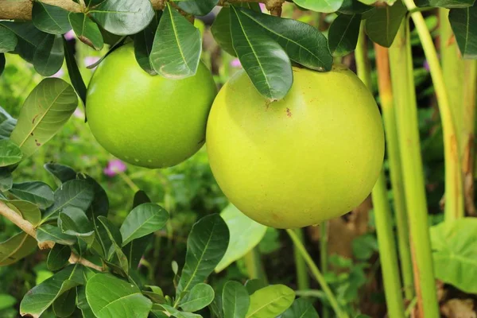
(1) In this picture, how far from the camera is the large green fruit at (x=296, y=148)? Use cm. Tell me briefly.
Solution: The large green fruit at (x=296, y=148) sits about 84.4 centimetres away.
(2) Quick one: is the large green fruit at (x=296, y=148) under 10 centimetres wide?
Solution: nope
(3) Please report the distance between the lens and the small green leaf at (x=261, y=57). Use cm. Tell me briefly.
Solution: That's 83.0 centimetres.
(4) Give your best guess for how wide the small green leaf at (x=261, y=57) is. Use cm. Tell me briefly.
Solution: 3.8 centimetres or so.
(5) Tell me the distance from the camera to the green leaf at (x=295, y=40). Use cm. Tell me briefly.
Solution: The green leaf at (x=295, y=40) sits about 86.5 centimetres away.
